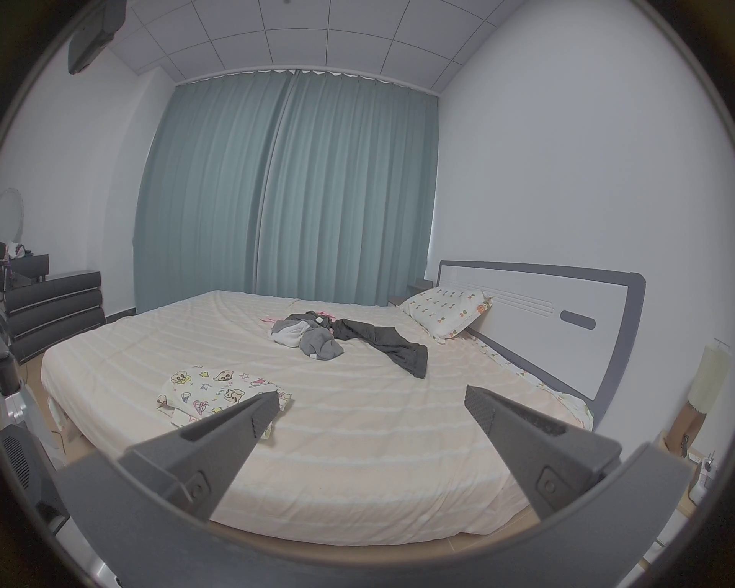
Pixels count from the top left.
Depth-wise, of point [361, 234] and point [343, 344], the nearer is point [343, 344].
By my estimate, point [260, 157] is 1.524 m from the camera.
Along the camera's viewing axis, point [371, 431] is 0.384 m out.
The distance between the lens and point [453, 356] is 0.802 m.
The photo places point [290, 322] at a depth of 0.787 m.
